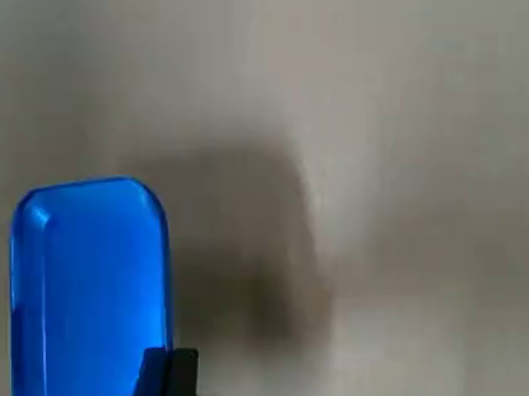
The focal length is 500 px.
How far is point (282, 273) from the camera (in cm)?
18.8
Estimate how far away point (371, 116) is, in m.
0.164
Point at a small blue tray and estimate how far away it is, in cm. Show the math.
Position in the image: (91, 306)
Opposite edges: (11, 306), (168, 302)
Size in the image = sqrt((168 - 11)^2 + (306 - 302)^2) = 157 px
Real size ≈ 5.6 cm
Distance = focal length * real size / size in the image = 500 * 5.6 / 157 = 17.8 cm
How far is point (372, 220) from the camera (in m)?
0.167
